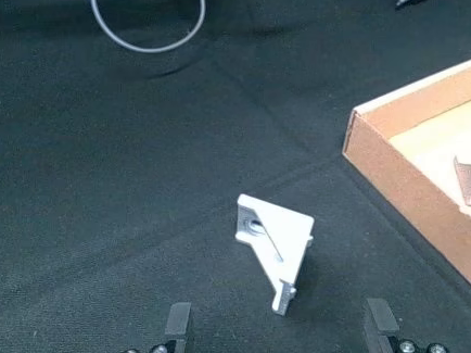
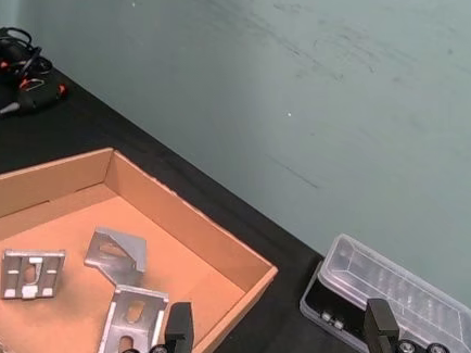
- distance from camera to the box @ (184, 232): 16 in
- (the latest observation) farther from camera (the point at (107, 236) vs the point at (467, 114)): The point at (467, 114)
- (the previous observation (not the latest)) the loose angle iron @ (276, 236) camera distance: 8 in
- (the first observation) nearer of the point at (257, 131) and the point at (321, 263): The point at (321, 263)
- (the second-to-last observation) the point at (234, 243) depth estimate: 9 in
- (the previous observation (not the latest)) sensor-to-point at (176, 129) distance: 12 in
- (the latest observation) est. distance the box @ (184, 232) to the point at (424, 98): 17 in
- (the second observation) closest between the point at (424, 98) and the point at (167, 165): The point at (167, 165)
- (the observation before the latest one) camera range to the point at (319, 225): 10 in
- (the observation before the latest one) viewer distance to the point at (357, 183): 11 in
